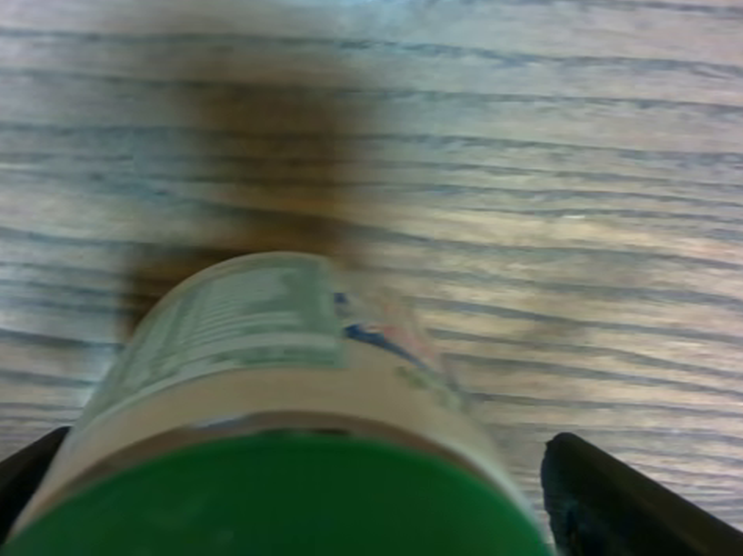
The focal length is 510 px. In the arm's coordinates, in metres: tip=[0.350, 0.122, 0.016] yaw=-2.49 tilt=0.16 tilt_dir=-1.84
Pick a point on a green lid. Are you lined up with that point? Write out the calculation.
Green lid: at (282, 494)
Where the gripper would land: (316, 389)
Gap right in the image: about -0.009 m
Gap up in the image: about 0.027 m, after correcting for the viewing angle (in raw pixels, the point is below the landing spot)
Image right, in the arm's axes = (cos(yaw), sin(yaw)) = (cos(-2.49), sin(-2.49)) = (-0.795, -0.606)
Image up, in the arm's axes = (-sin(yaw), cos(yaw)) = (0.606, -0.795)
Move = gap right * image right + gap up * image up = -0.009 * (-0.795, -0.606) + 0.027 * (0.606, -0.795) = (0.024, -0.016) m
Target = tip + move = (0.350, 0.122) + (0.024, -0.016) = (0.374, 0.106) m
Distance to move = sqrt(0.024^2 + (-0.016)^2) = 0.029 m
Lined up (within 0.02 m)? 0.029 >= 0.02, so no
